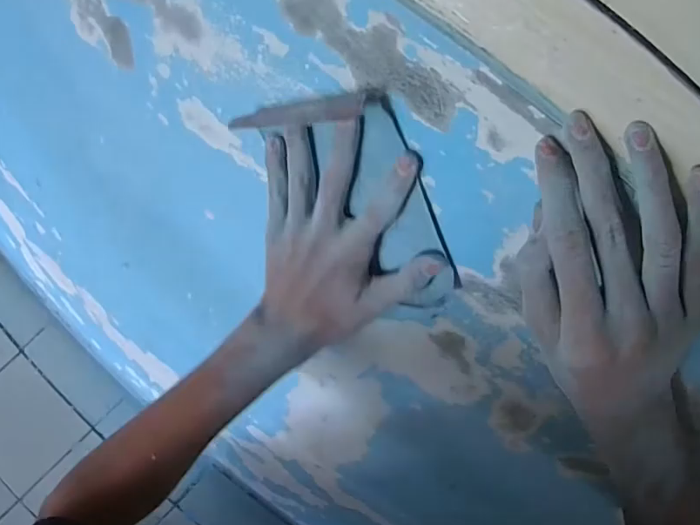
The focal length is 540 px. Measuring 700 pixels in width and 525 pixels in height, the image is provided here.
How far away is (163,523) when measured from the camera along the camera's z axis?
48.93 inches

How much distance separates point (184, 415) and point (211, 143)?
0.192 metres

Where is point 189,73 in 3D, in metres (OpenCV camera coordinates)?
(-0.104, -0.122, 0.324)

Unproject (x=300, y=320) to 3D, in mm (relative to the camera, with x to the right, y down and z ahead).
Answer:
(-32, 38, 349)

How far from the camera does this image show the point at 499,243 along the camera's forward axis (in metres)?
0.275

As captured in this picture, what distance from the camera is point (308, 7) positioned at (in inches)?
9.32

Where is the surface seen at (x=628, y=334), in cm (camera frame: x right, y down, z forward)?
(11.5, 3.3, 19.9)

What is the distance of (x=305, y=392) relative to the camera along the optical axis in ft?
1.884

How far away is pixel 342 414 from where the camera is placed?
558 mm

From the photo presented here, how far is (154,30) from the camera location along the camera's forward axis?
31.3 centimetres

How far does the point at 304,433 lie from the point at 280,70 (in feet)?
1.703

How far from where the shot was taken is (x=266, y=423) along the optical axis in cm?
74.6

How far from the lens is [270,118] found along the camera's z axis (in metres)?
0.288

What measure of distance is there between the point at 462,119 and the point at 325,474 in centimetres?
65.0

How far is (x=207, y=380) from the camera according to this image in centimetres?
34.7
